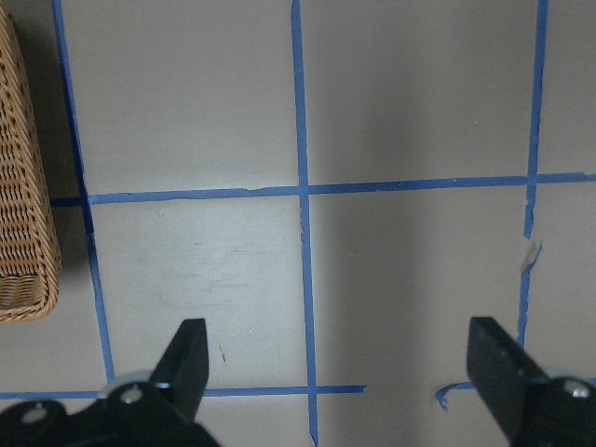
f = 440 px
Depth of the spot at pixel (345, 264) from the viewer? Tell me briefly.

Looks like 47.4 cm.

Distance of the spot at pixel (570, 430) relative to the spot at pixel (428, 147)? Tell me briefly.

Straight line: 38.9 cm.

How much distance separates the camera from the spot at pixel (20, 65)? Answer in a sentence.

The spot at pixel (20, 65) sits about 42.1 cm away.

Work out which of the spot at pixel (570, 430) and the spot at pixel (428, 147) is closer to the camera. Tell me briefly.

the spot at pixel (570, 430)

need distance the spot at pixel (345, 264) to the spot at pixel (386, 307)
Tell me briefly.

6.7 cm or so.

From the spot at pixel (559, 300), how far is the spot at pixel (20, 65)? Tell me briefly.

roughly 60.4 cm

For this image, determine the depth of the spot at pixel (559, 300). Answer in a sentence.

It's 47.4 cm away.

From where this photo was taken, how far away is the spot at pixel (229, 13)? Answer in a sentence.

It's about 42.6 cm away.

